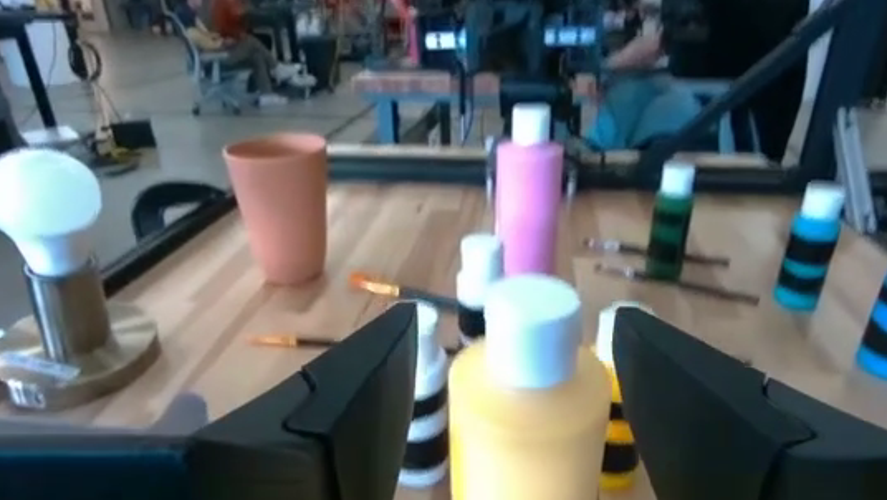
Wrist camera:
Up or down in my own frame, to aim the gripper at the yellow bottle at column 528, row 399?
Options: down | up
down
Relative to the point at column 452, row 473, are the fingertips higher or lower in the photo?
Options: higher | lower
higher
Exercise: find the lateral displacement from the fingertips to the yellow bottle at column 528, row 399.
right: 0.6 centimetres
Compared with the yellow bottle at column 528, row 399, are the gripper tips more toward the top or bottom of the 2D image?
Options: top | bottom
top
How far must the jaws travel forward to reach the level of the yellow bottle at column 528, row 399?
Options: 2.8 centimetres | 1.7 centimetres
2.8 centimetres
